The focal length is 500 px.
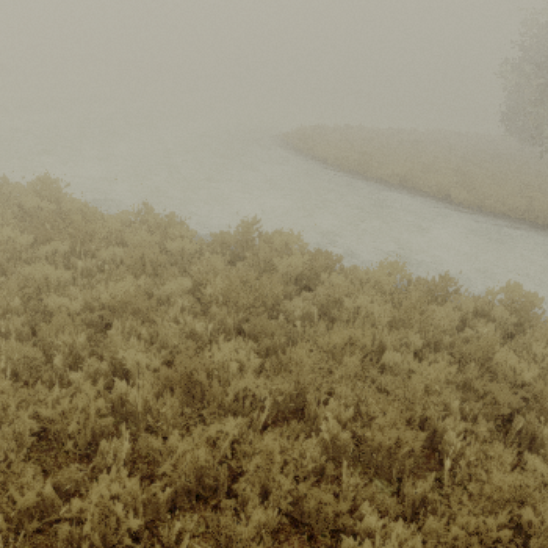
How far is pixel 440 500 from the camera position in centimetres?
408

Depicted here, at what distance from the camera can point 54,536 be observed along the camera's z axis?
3430 mm

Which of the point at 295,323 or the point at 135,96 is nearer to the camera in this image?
the point at 295,323

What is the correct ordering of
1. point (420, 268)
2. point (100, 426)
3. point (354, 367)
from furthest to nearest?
point (420, 268), point (354, 367), point (100, 426)

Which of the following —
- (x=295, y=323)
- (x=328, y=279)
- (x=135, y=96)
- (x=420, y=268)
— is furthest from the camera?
(x=135, y=96)

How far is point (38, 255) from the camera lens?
7.21 metres

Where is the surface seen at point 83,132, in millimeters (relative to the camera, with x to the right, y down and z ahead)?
(-7749, -5733, 21211)

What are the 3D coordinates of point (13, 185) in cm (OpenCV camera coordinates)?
(-484, -162, 962)

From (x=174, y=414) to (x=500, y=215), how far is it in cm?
1414

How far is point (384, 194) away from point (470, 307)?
982 centimetres

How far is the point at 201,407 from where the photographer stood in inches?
180

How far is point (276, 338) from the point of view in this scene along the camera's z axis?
5806mm

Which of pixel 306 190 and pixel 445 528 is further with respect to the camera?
pixel 306 190

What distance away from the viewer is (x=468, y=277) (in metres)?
10.1

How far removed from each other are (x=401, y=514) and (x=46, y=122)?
22.9 metres

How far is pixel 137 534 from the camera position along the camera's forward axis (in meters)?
3.51

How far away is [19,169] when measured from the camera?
1389cm

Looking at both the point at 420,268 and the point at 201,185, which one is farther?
the point at 201,185
